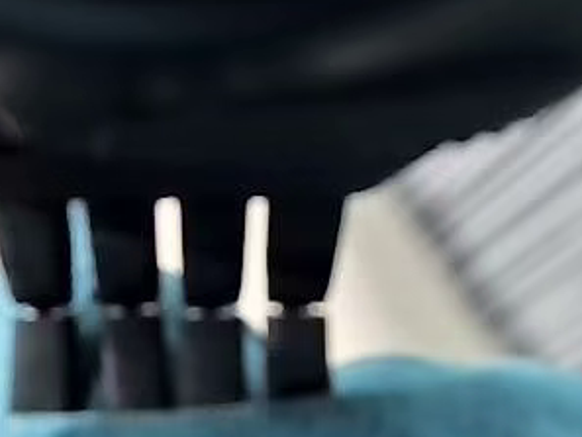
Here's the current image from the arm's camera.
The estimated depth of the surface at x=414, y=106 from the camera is 0.070 meters.
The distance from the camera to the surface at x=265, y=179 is 0.081 meters.
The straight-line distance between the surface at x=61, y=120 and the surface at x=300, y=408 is 0.070 meters.
